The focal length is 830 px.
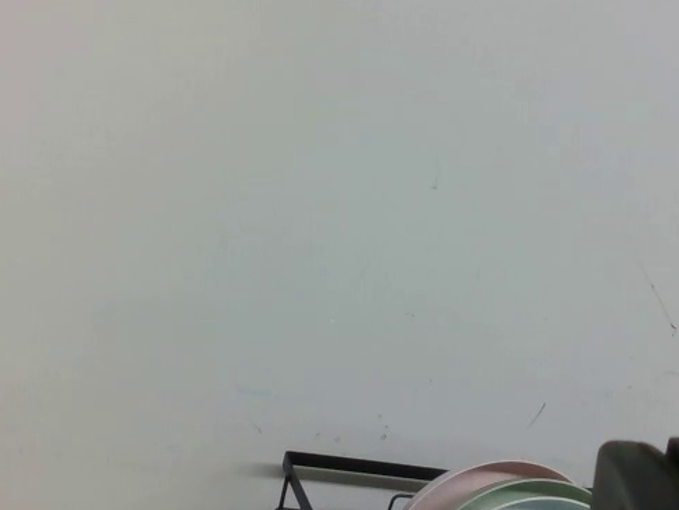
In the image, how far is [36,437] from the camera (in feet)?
2.160

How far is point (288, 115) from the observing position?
24.85 inches

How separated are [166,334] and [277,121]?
0.189 metres

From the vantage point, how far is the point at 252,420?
2.294 ft

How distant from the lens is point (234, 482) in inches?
28.07

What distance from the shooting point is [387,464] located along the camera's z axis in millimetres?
732

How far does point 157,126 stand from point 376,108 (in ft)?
0.539

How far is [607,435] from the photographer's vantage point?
78.8cm

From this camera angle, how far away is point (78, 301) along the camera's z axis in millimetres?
635

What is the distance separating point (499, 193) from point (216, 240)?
9.15 inches

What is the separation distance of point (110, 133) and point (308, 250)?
17.3 centimetres

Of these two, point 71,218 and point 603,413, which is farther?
point 603,413

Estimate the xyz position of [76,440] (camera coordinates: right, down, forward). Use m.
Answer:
(-0.210, 0.149, 0.667)

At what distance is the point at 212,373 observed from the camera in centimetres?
67.8

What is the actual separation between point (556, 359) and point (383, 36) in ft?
1.073

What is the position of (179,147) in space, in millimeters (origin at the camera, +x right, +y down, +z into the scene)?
(-118, -79, 622)

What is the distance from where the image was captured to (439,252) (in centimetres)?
69.2

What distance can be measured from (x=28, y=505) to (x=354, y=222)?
34.9 cm

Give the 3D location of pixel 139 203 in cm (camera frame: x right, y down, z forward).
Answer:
(-14.9, -3.9, 62.6)
